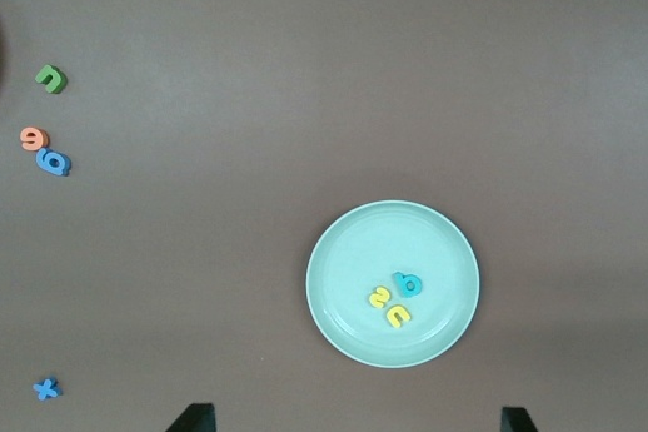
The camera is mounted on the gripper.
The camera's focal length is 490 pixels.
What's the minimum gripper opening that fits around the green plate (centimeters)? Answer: ~20.0 cm
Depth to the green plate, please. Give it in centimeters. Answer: ~57.2 cm
